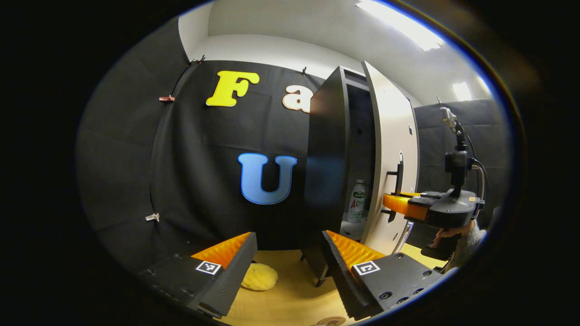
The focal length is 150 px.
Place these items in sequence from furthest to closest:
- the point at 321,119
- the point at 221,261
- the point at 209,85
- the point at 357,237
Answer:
the point at 209,85
the point at 321,119
the point at 357,237
the point at 221,261

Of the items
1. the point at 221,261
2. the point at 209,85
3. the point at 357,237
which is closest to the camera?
the point at 221,261

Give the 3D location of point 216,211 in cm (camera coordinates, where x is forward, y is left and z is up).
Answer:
(66.4, 38.0, -27.6)

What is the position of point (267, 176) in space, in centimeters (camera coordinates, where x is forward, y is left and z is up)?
(75.9, 11.5, -7.0)

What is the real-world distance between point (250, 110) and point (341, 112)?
21.59 inches

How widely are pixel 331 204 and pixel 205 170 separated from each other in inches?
24.05

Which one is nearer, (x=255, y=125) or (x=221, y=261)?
(x=221, y=261)

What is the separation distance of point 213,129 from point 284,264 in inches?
35.36

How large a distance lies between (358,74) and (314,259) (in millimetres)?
826

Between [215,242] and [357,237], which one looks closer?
[357,237]

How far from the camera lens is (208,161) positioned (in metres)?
0.656

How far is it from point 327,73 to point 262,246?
157.6 cm

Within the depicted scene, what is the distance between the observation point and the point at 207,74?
63.6 cm

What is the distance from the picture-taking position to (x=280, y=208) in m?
0.775

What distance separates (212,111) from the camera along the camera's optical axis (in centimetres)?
66.3

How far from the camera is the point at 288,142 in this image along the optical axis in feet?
2.654

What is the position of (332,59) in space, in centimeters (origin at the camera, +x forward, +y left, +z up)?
(105.4, -44.4, 121.9)

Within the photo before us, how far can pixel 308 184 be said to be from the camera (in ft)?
2.089

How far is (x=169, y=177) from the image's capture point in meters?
0.569

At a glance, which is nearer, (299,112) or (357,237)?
(357,237)

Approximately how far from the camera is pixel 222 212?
2.209 ft

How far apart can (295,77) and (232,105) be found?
523 millimetres

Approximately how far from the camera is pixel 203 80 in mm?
629
